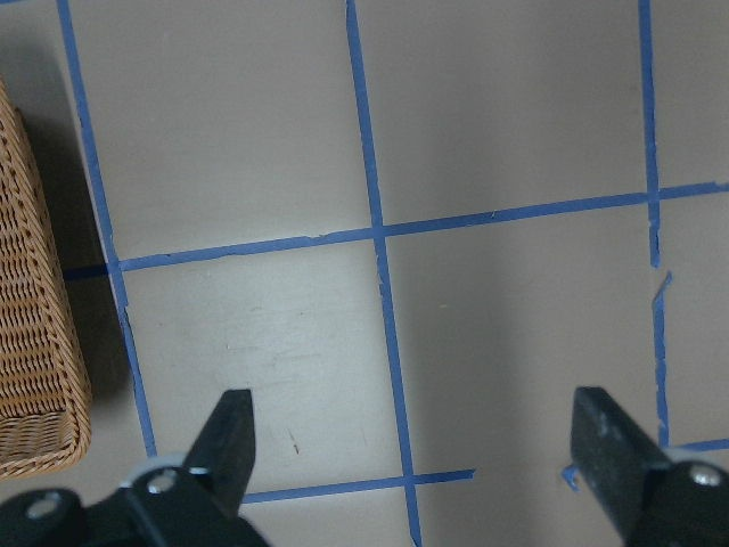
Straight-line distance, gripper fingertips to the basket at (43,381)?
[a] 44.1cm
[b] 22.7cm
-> [a] 44.1cm
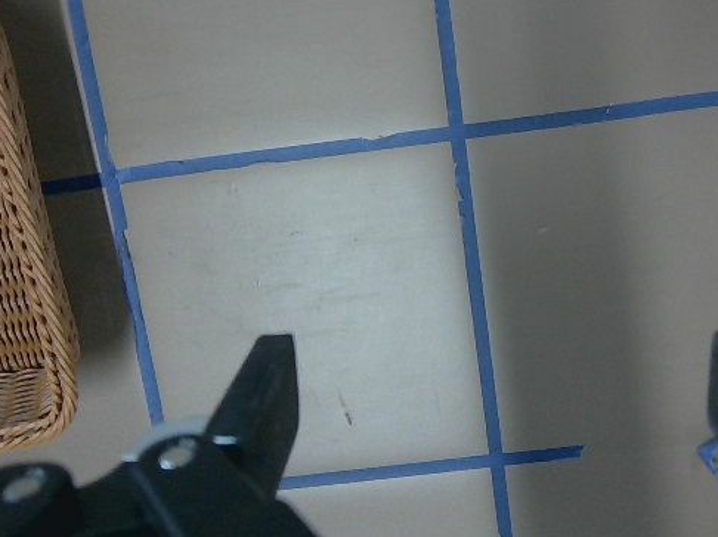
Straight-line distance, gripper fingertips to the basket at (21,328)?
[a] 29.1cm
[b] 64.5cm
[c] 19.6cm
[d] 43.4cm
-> [d] 43.4cm
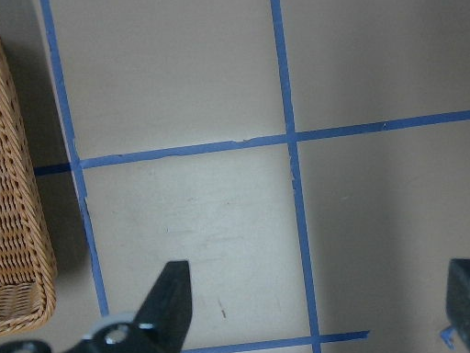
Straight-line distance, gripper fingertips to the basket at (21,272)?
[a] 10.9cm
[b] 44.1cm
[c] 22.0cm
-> [b] 44.1cm
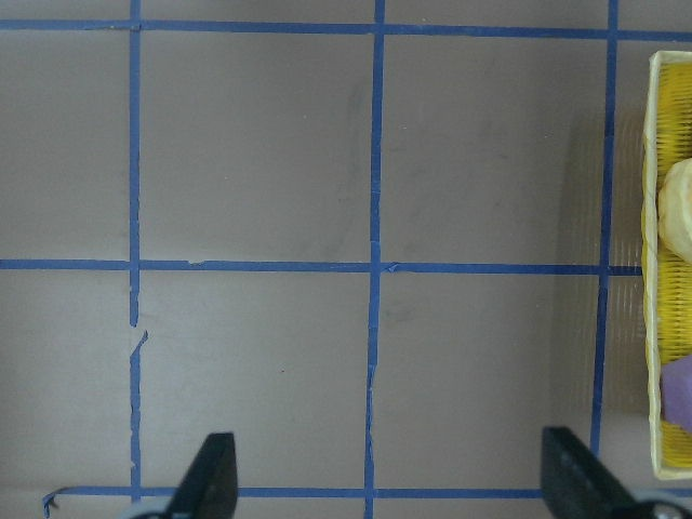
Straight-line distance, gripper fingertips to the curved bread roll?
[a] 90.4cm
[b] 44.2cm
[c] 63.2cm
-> [b] 44.2cm
